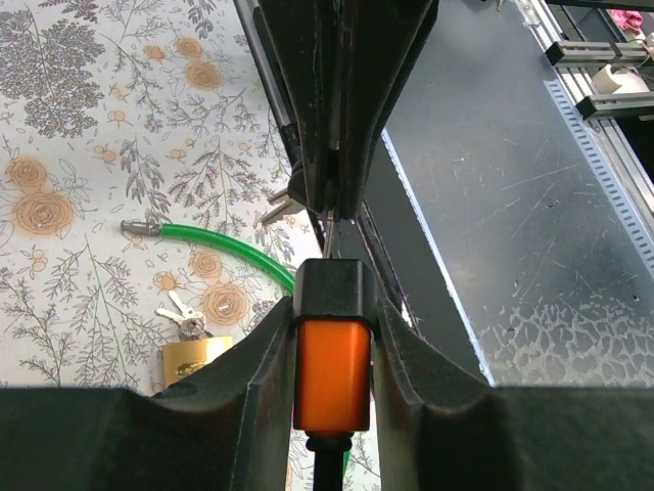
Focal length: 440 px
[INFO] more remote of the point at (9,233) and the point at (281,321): the point at (9,233)
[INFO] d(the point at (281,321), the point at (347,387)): 26 mm
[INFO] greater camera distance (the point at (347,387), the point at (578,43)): the point at (578,43)
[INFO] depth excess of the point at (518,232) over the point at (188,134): 93 mm
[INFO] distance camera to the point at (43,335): 348 mm
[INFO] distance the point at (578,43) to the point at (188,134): 671 mm
